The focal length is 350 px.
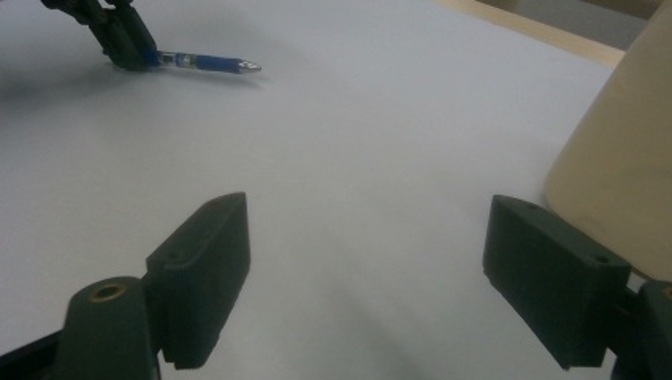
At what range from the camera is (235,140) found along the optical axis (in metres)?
0.236

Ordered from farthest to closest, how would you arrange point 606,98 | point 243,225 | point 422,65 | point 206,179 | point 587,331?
point 422,65 → point 206,179 → point 606,98 → point 243,225 → point 587,331

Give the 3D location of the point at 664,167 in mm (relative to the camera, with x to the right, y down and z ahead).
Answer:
(130, -9, 135)

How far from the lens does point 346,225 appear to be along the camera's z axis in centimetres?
19.1

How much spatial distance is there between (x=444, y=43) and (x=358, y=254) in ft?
0.815

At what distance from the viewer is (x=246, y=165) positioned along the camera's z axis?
0.722ft

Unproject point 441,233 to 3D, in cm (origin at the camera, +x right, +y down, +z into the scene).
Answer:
(5.8, 2.4, 18.8)

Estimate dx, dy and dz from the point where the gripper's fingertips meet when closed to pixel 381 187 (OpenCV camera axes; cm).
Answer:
(1.9, -0.8, 9.7)

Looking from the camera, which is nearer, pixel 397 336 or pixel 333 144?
pixel 397 336

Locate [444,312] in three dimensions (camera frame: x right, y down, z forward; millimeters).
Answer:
(51, 57, 159)

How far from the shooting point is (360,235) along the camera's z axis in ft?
0.612

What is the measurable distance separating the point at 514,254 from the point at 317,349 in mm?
96

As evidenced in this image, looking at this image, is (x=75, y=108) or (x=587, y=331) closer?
(x=587, y=331)

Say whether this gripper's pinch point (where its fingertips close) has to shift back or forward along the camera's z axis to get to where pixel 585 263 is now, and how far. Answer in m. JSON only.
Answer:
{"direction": "back", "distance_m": 0.046}

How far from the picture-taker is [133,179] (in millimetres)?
211

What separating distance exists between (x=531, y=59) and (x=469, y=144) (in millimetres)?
147

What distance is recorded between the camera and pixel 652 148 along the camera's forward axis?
0.445 feet

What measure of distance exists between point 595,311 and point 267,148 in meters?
0.197

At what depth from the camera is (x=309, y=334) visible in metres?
0.152

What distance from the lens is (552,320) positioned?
7.5 cm

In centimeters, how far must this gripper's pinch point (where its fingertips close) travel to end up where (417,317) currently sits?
7.5

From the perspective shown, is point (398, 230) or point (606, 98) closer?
point (606, 98)

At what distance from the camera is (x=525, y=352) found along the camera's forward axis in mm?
148

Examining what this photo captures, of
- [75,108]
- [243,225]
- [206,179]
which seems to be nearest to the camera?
[243,225]

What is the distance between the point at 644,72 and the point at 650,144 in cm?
2.9

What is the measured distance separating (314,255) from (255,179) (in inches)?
2.56

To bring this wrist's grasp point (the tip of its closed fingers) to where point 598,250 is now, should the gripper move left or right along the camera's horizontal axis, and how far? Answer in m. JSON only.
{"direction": "right", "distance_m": 0.045}
